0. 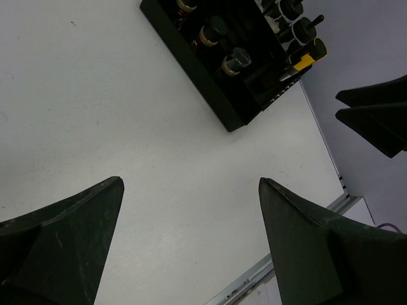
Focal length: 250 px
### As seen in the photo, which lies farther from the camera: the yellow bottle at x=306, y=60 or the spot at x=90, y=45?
The yellow bottle at x=306, y=60.

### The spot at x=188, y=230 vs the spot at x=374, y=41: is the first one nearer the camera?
Yep.

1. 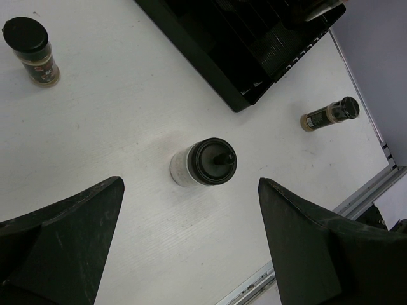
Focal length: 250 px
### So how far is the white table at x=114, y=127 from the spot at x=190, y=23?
24 centimetres.

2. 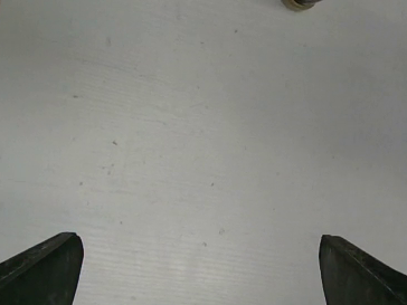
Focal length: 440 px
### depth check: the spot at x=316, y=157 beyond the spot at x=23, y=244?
Yep.

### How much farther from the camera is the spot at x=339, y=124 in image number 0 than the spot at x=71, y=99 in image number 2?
40 centimetres.

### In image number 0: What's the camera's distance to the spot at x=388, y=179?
70 centimetres.

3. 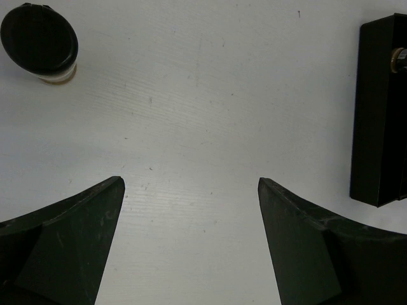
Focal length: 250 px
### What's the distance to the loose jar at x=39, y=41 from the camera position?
15 centimetres.

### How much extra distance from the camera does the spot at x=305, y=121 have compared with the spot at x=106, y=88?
14 centimetres.

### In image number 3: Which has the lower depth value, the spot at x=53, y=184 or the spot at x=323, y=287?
The spot at x=323, y=287.

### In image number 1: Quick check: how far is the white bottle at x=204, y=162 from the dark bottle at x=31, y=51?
23 centimetres.

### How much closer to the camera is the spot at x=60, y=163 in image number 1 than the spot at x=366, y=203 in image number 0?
42 centimetres.

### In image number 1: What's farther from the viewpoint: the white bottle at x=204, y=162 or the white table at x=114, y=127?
The white table.

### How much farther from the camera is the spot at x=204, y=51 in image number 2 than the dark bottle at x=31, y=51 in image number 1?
13 centimetres.

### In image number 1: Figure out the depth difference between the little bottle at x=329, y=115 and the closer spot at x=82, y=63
8 centimetres.

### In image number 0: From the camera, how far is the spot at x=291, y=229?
10 centimetres.

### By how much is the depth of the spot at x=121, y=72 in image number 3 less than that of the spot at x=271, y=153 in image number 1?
22 centimetres.

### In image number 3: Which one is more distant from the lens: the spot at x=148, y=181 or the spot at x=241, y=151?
The spot at x=241, y=151.

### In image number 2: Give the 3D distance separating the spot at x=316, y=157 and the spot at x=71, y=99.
24 centimetres.

